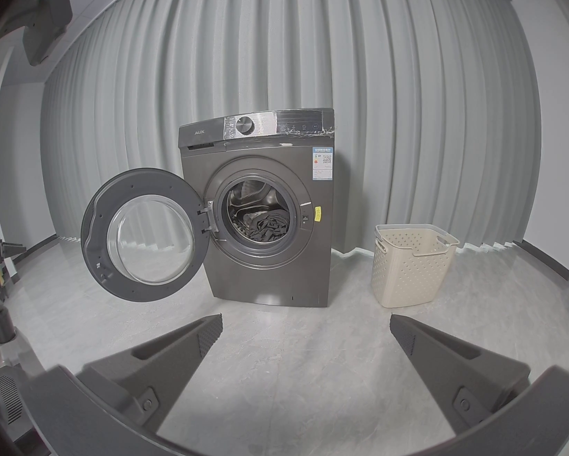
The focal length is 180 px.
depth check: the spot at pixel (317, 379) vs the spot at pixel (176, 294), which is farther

The spot at pixel (176, 294)

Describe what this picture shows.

A dark grey front-loading washing machine stands with its door open and fabric inside, next to a cream laundry basket, with two dark gripper jaws in the foreground.

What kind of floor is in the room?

A smooth, light grey floor

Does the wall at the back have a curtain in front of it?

Yes, a pale pleated curtain

